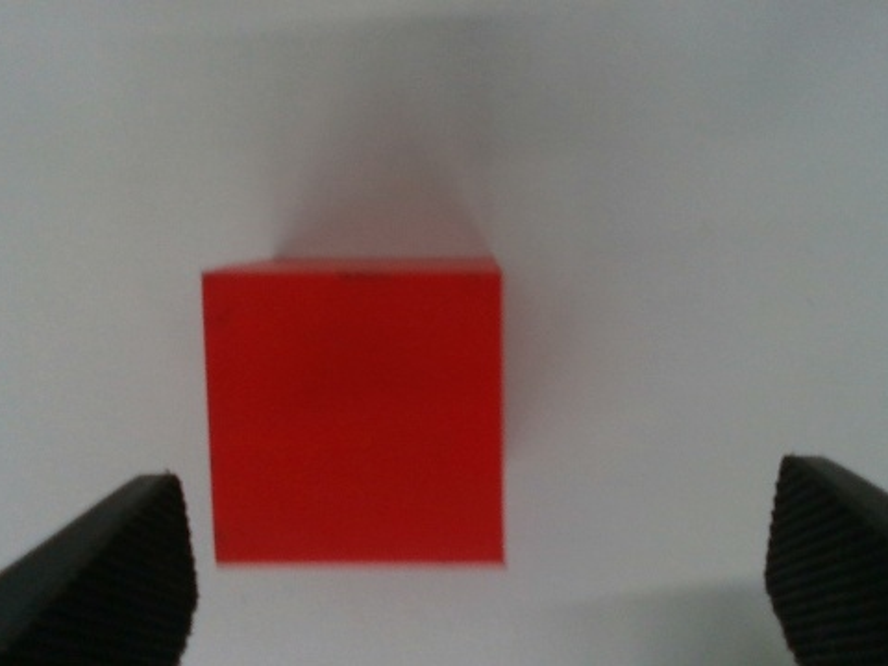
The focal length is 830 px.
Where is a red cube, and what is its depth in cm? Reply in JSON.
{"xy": [354, 341], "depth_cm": 13.1}
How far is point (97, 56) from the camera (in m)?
0.177
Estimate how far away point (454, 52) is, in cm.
17.6
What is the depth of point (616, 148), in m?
0.175
